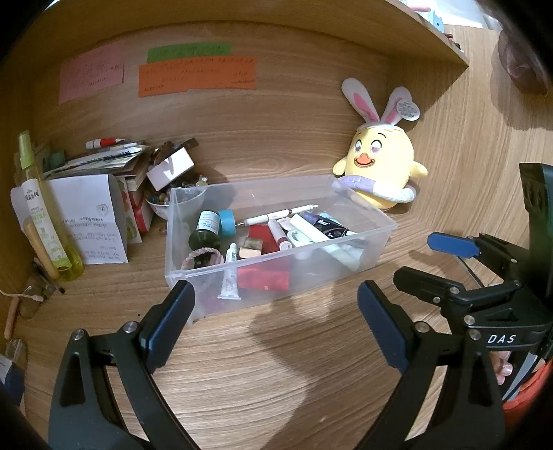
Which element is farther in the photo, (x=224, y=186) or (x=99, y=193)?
(x=224, y=186)

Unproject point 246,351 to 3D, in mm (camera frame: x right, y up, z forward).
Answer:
(-28, -119, 173)

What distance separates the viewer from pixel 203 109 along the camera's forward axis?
315mm

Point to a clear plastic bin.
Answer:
[388, 231]

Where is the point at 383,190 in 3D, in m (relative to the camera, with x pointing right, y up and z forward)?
(0.183, 0.057, 0.328)

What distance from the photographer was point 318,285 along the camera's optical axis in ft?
0.80

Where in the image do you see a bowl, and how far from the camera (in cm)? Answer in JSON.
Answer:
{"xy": [182, 201], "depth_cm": 27.9}

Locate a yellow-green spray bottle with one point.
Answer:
(45, 222)

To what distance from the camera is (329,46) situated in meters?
0.31

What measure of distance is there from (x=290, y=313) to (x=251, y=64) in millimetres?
388

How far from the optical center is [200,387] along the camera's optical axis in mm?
136

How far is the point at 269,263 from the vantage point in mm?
182

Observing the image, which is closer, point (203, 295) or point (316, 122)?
point (203, 295)

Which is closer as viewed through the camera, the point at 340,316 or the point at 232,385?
the point at 232,385

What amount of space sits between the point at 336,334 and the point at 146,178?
1.123ft

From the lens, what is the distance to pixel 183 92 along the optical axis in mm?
285

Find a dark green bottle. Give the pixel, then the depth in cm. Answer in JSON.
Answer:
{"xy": [205, 229], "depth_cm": 24.9}

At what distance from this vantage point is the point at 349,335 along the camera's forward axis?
190 millimetres

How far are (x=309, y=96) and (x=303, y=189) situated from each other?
19.6 cm

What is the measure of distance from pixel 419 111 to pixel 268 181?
35.7cm

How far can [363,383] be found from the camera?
0.469ft
